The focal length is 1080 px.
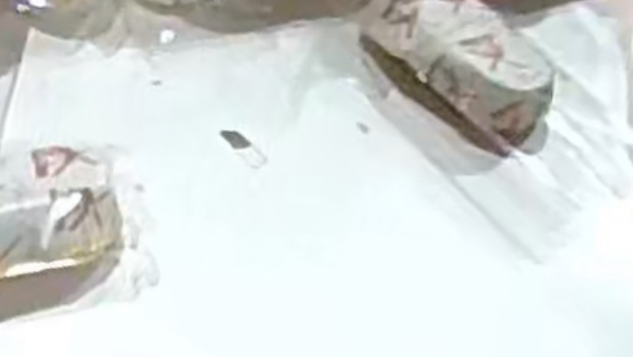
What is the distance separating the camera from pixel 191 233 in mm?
611

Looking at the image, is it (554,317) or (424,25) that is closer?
(554,317)

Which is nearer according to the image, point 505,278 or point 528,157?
point 505,278

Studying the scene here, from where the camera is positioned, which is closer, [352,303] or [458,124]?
[352,303]

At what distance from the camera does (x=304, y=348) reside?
1.885ft

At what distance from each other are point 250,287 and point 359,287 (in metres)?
0.06

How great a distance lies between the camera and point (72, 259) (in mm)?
559

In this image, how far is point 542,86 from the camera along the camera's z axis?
2.250 ft

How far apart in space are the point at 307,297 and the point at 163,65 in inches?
7.95

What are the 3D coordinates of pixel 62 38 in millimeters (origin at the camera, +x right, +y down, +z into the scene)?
(-168, -93, 705)

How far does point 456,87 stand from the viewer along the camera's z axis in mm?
696

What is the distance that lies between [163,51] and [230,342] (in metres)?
0.23

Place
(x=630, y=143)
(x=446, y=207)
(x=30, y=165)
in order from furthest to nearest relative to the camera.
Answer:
(x=630, y=143)
(x=446, y=207)
(x=30, y=165)

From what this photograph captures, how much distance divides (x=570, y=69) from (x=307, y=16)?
7.15 inches

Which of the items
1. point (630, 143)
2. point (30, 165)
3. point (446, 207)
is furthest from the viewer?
point (630, 143)

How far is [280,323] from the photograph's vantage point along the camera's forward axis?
1.913 feet

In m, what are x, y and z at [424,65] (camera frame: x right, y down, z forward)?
(0.069, -0.072, 0.709)

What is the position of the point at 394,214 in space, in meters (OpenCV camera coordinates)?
(0.046, 0.022, 0.650)

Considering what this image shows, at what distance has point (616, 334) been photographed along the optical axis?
62.4cm

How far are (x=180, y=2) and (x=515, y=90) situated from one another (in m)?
0.23

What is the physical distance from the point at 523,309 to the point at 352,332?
0.333 ft

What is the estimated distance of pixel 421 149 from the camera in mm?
688

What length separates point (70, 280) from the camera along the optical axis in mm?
561
